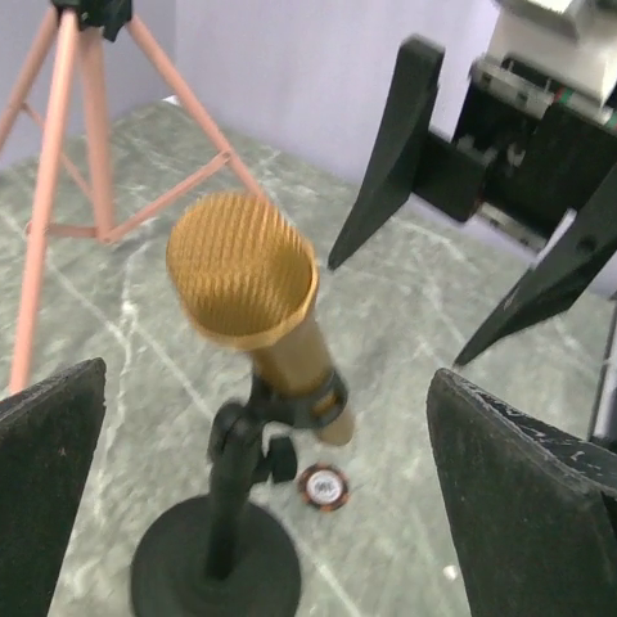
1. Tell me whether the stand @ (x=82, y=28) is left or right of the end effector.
Left
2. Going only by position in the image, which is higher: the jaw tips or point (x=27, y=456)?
The jaw tips
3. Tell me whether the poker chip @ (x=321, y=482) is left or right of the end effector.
Right
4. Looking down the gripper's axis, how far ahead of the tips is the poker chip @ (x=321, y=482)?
~9.2cm
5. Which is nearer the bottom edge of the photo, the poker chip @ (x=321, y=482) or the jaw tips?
The poker chip @ (x=321, y=482)
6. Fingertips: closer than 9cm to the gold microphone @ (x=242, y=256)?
Yes
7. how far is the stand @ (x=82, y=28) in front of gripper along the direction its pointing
~31.8cm
